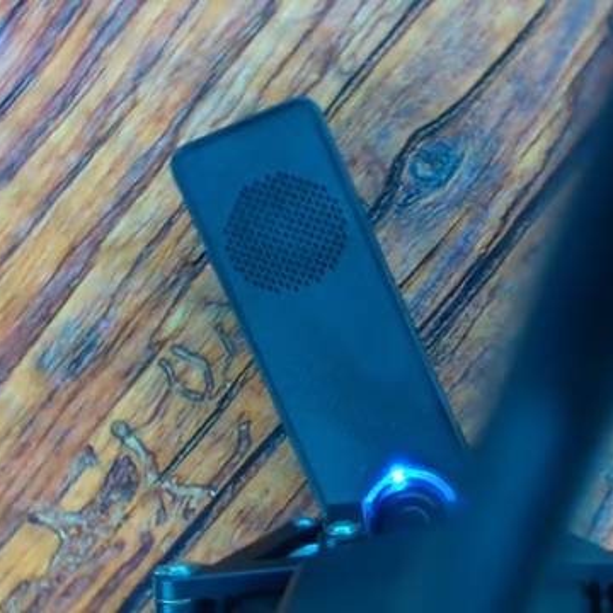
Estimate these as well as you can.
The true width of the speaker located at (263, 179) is 5.7cm.
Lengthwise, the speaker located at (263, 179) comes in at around 13.8cm.
